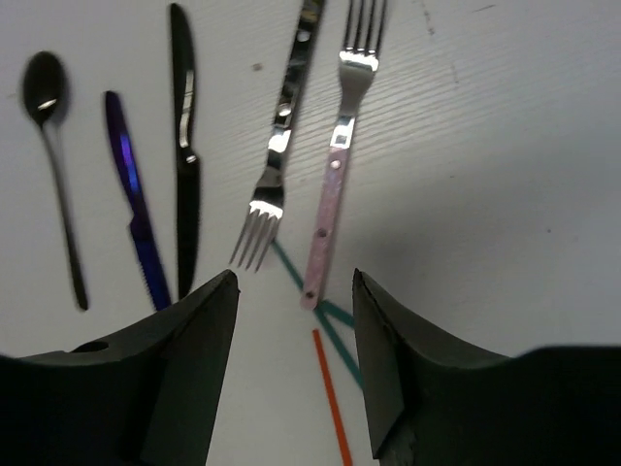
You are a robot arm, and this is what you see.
Q: Find the distance between pixel (217, 140) and the camera. I need it in inches. Reply in plain English.
A: Roughly 10.7 inches from the viewpoint.
Q: Is pixel (586, 90) or pixel (36, 21) the nearer one? Reply in plain English.
A: It's pixel (586, 90).
Q: Estimate the real-world distance between pixel (239, 187) and pixel (217, 140). I need it in inches. Reply in plain English.
A: About 1.5 inches.
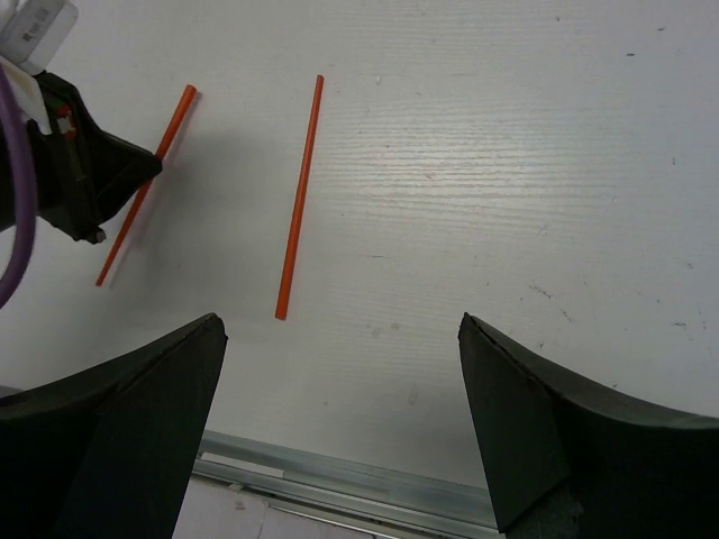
Q: Find the distance between pixel (504, 512) and the camera. I need it in inches. Reply in plain English.
A: Roughly 4.1 inches from the viewpoint.
Q: Is pixel (339, 197) or pixel (125, 35) the nearer one? Reply in plain English.
A: It's pixel (339, 197).
Q: Estimate the real-world distance between pixel (487, 170) and pixel (339, 197). I need it in inches. Reply in plain English.
A: About 4.2 inches.
